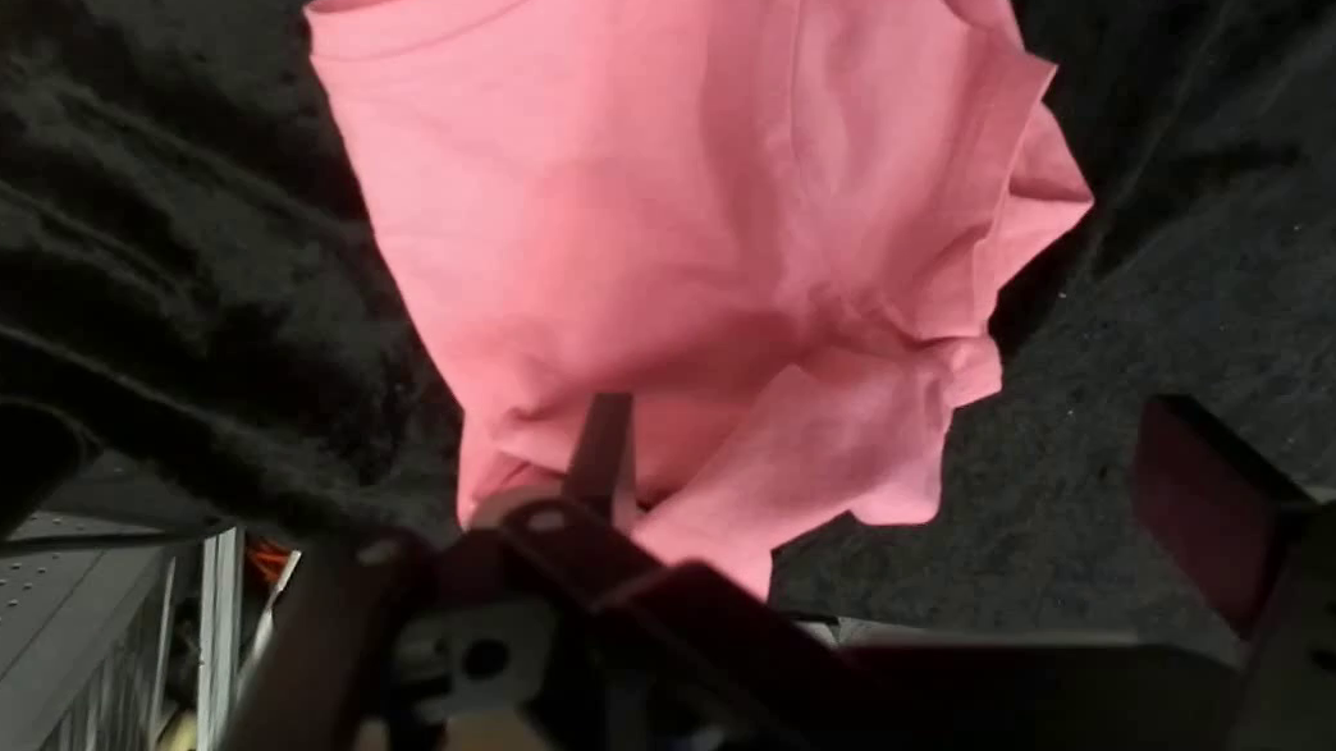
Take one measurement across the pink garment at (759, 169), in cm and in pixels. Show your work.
Actual size ≈ 18.7 cm
Opposite edges: (396, 285), (1052, 76)
Size in the image = √((1052 - 396)² + (285 - 76)²) = 688 px
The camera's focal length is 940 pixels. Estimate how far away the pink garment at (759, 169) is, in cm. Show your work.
Distance = focal length · actual size / size in the image = 940 · 18.7 / 688 = 25.5 cm
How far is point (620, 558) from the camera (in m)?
0.106
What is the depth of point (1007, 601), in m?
0.350
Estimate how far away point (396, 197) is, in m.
0.241
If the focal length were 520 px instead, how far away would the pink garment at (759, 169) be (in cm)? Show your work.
Distance = focal length · actual size / size in the image = 520 · 18.7 / 688 = 14.1 cm
